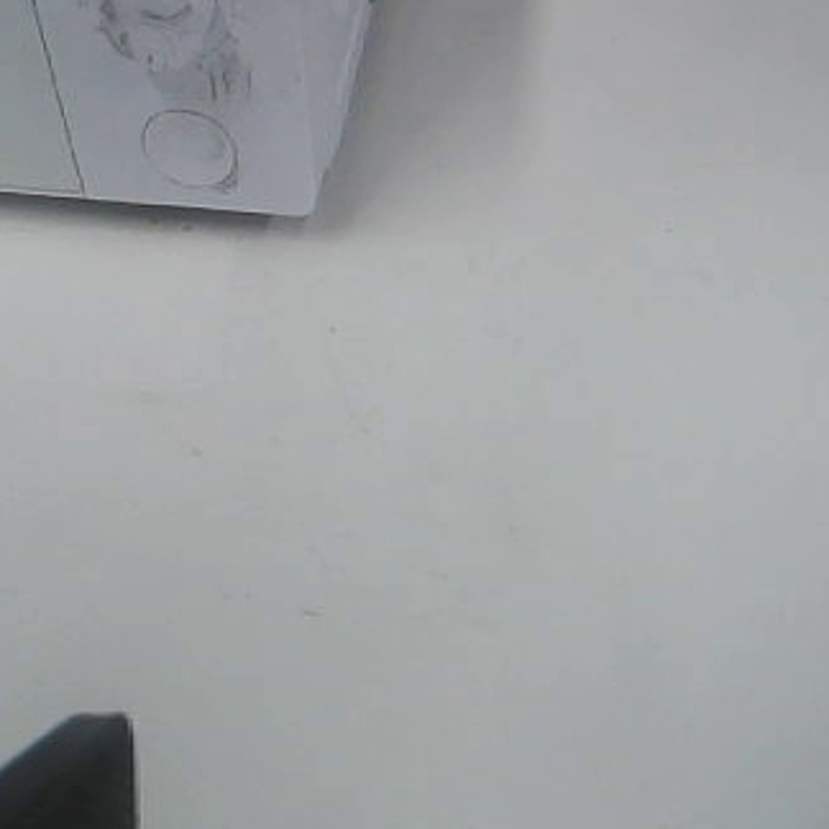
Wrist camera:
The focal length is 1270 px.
**Compute the distance from the fingertips to the round button. (Unit: mm) Digits only.**
422

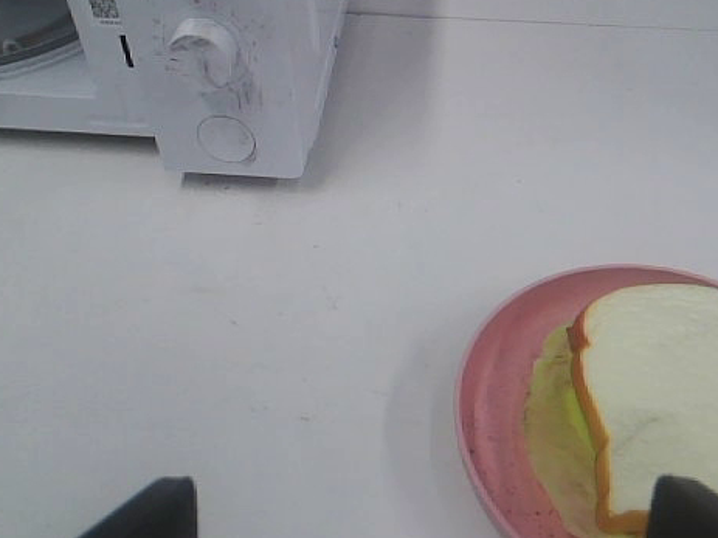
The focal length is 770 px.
**Compute the distance from the fingertips to the sandwich at (x=697, y=417). (Unit: mm) Digits only.**
268

